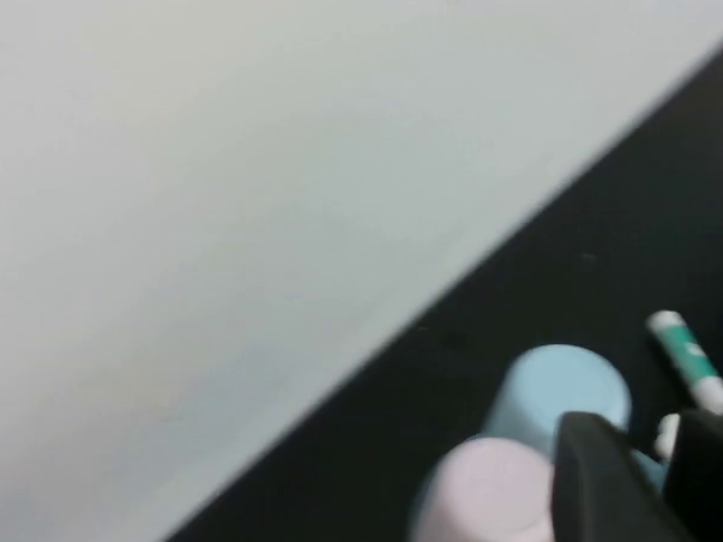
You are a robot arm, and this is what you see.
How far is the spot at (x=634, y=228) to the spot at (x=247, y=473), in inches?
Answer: 16.5 in
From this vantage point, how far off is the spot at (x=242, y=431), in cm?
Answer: 50.5 cm
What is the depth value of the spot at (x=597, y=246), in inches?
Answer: 26.0 in
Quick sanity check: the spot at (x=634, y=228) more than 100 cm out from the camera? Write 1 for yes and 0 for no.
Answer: 0
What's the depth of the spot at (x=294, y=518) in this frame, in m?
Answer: 0.474 m
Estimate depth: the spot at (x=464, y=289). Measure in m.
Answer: 0.616 m
